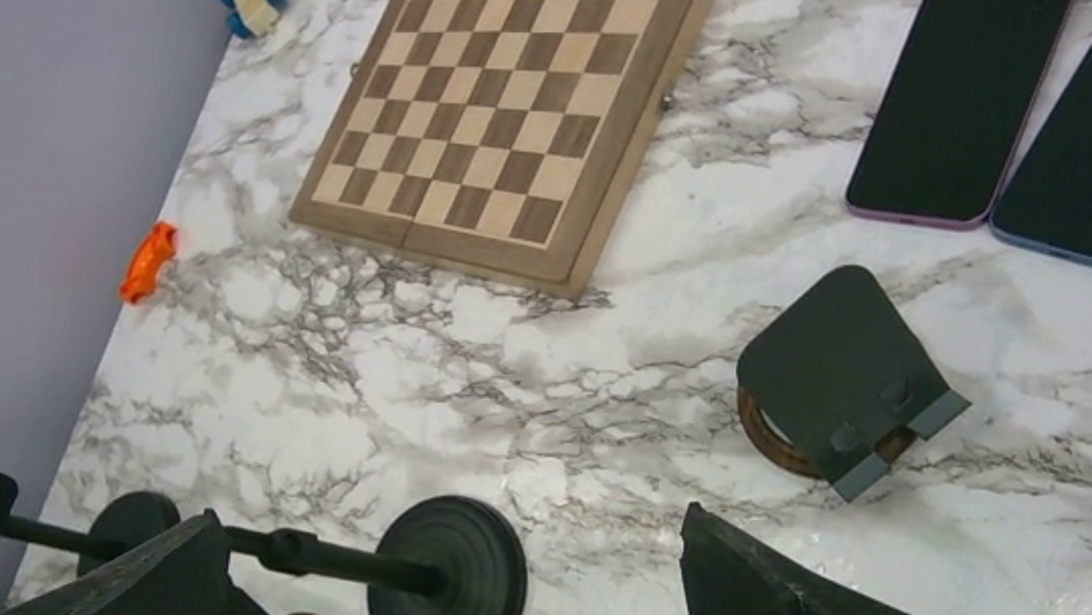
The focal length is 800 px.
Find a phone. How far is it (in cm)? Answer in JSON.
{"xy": [989, 23], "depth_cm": 41.0}
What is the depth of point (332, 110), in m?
0.712
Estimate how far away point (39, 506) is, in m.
0.813
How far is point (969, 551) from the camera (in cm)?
35.6
